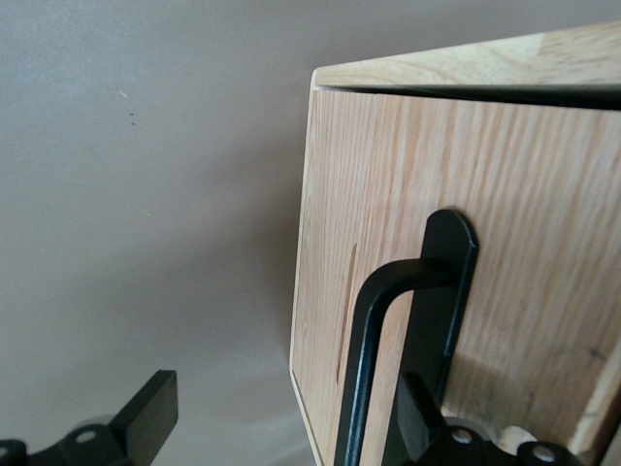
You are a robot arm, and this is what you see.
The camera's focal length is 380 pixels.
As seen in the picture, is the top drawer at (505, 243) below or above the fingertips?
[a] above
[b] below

[a] above

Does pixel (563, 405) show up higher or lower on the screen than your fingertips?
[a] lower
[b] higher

[a] lower

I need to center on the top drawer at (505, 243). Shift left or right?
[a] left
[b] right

[b] right

